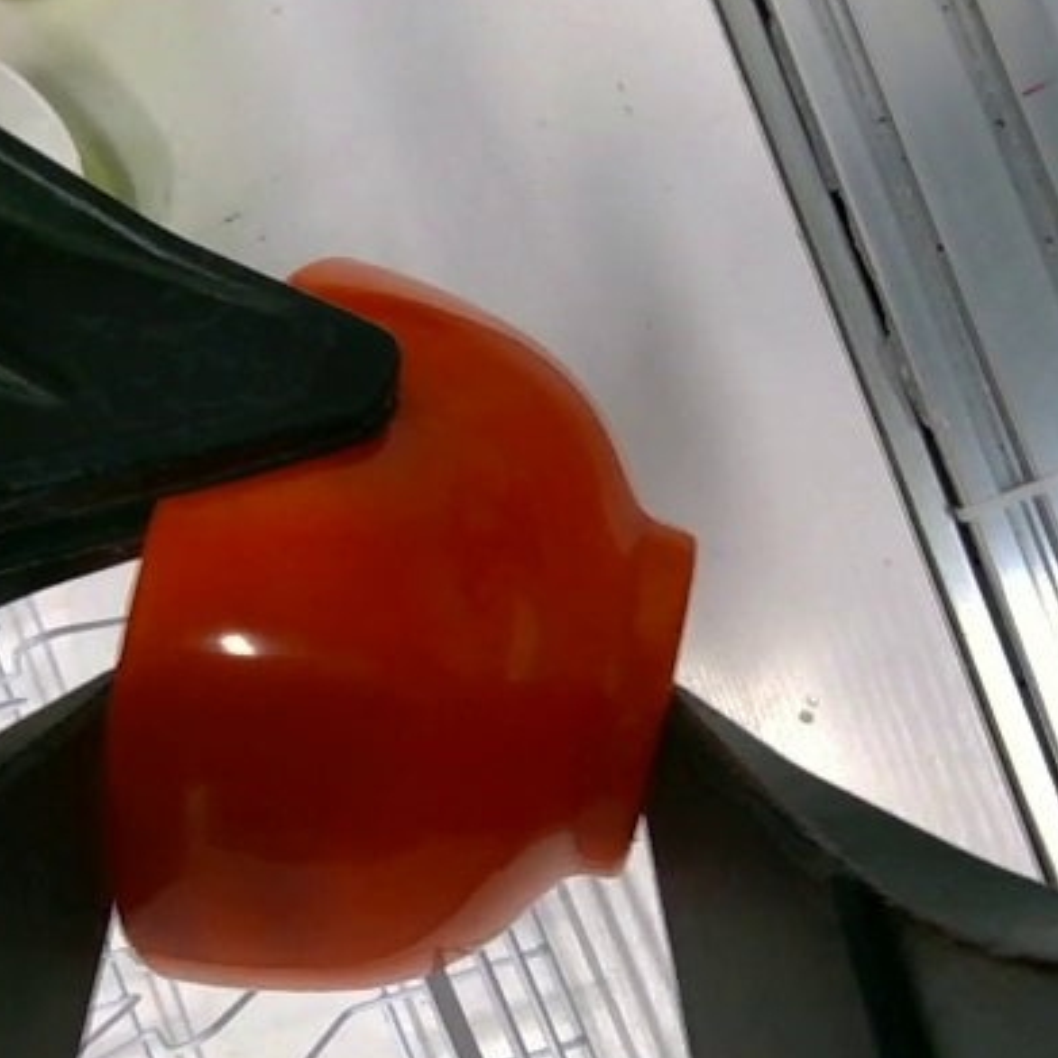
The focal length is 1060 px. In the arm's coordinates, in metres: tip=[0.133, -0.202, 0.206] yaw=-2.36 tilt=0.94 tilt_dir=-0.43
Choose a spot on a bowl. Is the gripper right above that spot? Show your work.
Bowl: pixel (393, 683)
Spot straight below the gripper: (392, 700)
Gap right in the image ≈ 0.016 m
Gap up in the image ≈ 0.006 m
Image right, in the arm's axes = (cos(yaw), sin(yaw)) = (cos(-2.36), sin(-2.36)) = (-0.710, -0.704)
Image up, in the arm's axes = (-sin(yaw), cos(yaw)) = (0.704, -0.710)
Move = gap right · image right + gap up · image up = 0.016 · (-0.710, -0.704) + 0.006 · (0.704, -0.710) = (-0.007, -0.016) m
Goal = tip + move = (0.133, -0.202) + (-0.007, -0.016) = (0.126, -0.218) m
Distance to move = √((-0.007)² + (-0.016)²) = 0.017 m
Lined up (within 0.02 m)? 0.017 < 0.02, so yes
